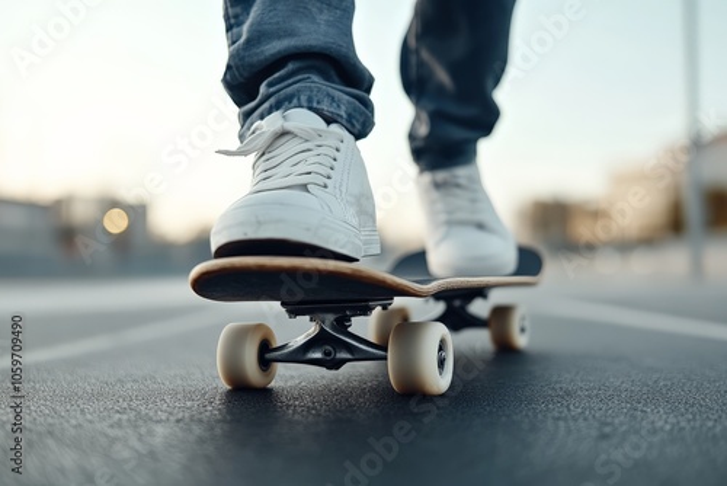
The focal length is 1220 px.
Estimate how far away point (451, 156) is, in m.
1.447
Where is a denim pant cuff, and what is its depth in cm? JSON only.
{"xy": [317, 105], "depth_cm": 111.0}
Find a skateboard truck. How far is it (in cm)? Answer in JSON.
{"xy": [327, 336], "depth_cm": 113.5}
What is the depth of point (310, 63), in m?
1.120
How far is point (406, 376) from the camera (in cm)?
106.4
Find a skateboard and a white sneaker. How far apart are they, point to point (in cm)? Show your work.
Skateboard: at (352, 300), depth ≈ 109.7 cm
White sneaker: at (300, 194), depth ≈ 103.2 cm
Offset in the image plane ≈ 10.3 cm
Depth offset = 109.7 - 103.2 = 6.5 cm
Straight-line distance = √(offset in the image plane² + depth offset²) = √(10.3² + 6.5²) = 12.2 cm
